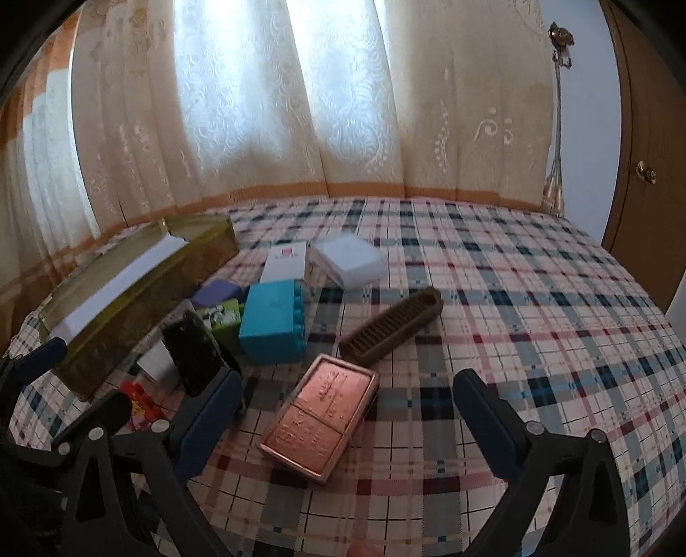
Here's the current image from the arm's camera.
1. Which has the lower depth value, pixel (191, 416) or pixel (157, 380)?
pixel (191, 416)
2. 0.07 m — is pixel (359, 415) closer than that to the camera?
no
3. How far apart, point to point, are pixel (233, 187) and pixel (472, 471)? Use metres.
0.597 m
